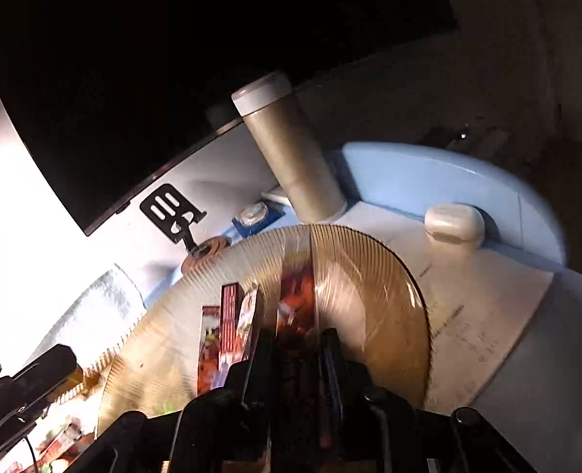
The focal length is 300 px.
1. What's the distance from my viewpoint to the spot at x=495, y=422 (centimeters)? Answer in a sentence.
Measured from the camera, the spot at x=495, y=422 is 12.4cm away.
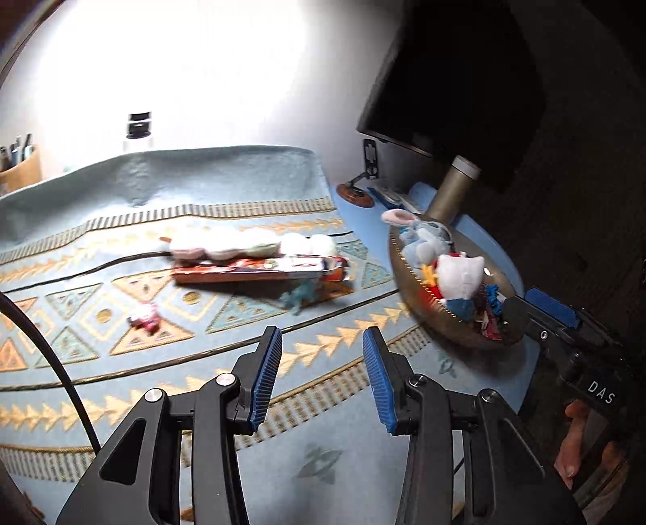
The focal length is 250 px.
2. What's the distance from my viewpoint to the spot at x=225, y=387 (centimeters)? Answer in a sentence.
Measured from the camera, the spot at x=225, y=387 is 7.0cm away.
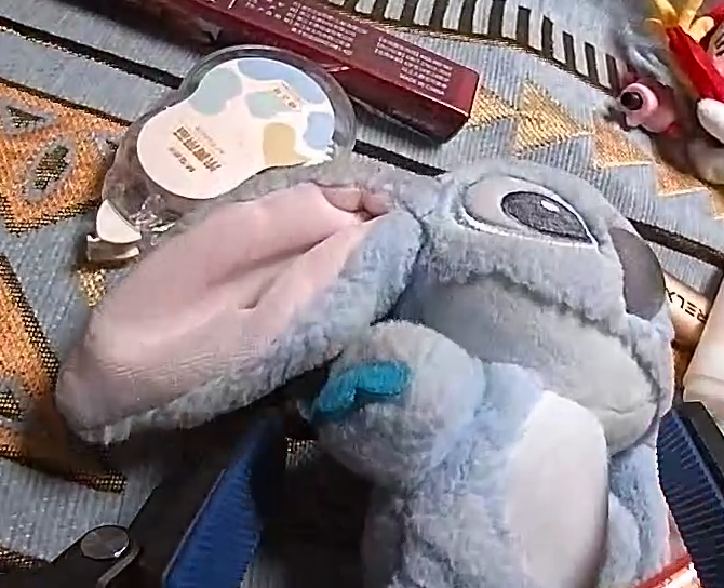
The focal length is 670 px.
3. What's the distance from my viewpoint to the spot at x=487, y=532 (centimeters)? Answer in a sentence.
Measured from the camera, the spot at x=487, y=532 is 9.4cm away.
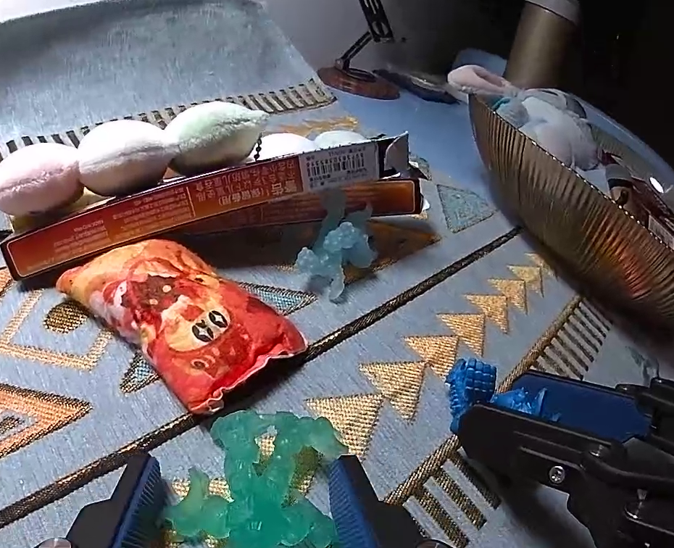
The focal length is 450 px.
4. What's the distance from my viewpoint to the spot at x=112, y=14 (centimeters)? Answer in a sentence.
Measured from the camera, the spot at x=112, y=14 is 24.3cm away.
